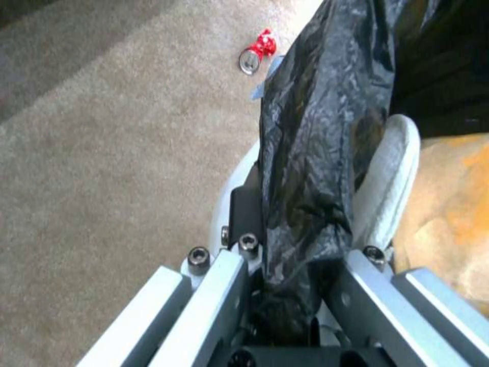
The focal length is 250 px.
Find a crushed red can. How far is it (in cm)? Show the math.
Pixel: (265, 45)
Edges: (241, 69), (273, 37)
Size in pixels = √((273 − 241)² + (69 − 37)²) = 45 px
Physical size ≈ 11.5 cm
Distance = focal length × physical size ÷ size in pixels = 250 × 11.5 ÷ 45 = 63.9 cm
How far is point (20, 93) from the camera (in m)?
0.430
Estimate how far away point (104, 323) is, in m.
0.377
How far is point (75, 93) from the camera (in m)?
0.467
